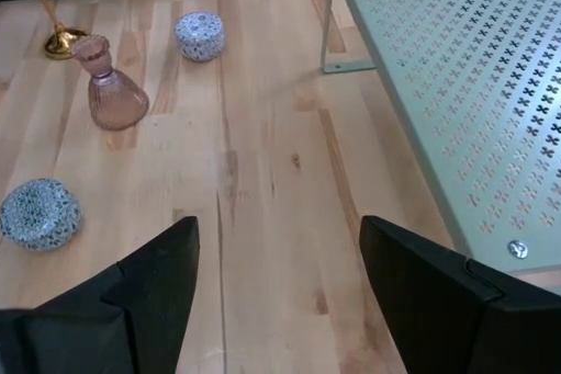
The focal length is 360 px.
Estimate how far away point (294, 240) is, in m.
0.33
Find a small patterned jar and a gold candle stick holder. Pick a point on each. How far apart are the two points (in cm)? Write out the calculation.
Small patterned jar: at (198, 26), depth ≈ 44.4 cm
Gold candle stick holder: at (54, 41), depth ≈ 49.9 cm
Offset across the image ≈ 21.3 cm
Depth offset = 49.9 - 44.4 = 5.5 cm
Distance = √(offset across the image² + depth offset²) = √(21.3² + 5.5²) = 22.0 cm
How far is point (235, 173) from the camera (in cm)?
36.9
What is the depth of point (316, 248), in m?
0.32
